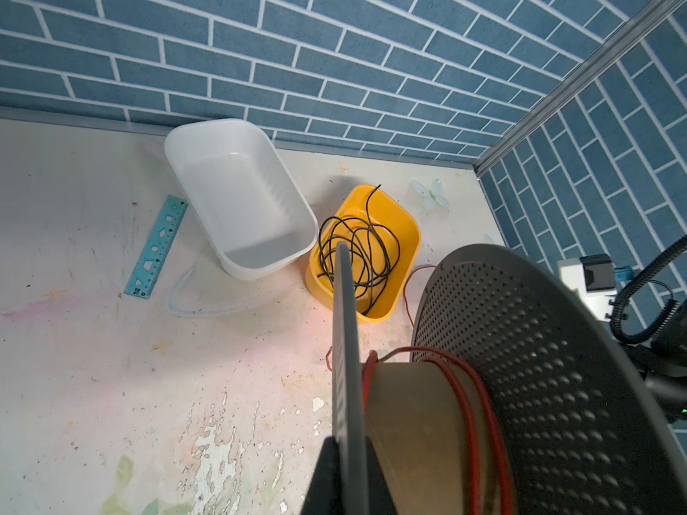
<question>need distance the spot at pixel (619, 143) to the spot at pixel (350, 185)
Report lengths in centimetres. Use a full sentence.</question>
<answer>Between the spot at pixel (619, 143) and the spot at pixel (350, 185), the distance is 58.8 cm.</answer>
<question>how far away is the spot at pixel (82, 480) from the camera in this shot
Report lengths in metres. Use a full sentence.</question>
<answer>Seen from the camera, the spot at pixel (82, 480) lies at a depth of 0.299 m.</answer>
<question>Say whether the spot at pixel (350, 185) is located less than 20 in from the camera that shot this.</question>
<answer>No.</answer>
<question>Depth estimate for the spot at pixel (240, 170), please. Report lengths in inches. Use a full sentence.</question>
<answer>The estimated depth of the spot at pixel (240, 170) from the camera is 21.0 in.</answer>
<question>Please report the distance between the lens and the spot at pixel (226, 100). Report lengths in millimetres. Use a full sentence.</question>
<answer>In this image, the depth of the spot at pixel (226, 100) is roughly 527 mm.</answer>
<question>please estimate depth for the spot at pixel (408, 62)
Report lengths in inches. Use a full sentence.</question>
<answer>The spot at pixel (408, 62) has a depth from the camera of 21.8 in.</answer>
